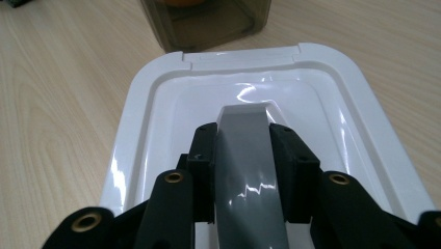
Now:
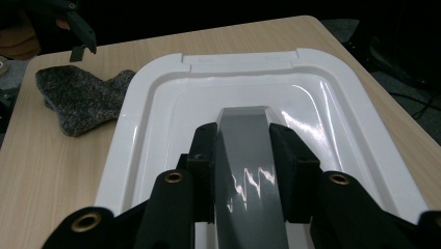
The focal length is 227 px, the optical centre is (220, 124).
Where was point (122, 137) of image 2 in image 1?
moved
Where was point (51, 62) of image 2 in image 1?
out of view
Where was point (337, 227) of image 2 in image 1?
on the gripper
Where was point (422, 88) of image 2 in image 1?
out of view
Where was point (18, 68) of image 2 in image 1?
out of view
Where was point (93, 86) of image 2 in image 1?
out of view
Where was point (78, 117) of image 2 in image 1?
out of view
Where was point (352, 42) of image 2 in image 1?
out of view
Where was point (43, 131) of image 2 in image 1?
out of view
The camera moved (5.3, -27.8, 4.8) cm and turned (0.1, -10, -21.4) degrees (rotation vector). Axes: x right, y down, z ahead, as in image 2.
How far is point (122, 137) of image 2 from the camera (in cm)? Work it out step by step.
In image 1: it moved, so can't triangulate
Estimated depth ≈ 12.6 cm
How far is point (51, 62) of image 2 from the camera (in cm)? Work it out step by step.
In image 1: out of view, so can't triangulate
Estimated depth ≈ 41.8 cm
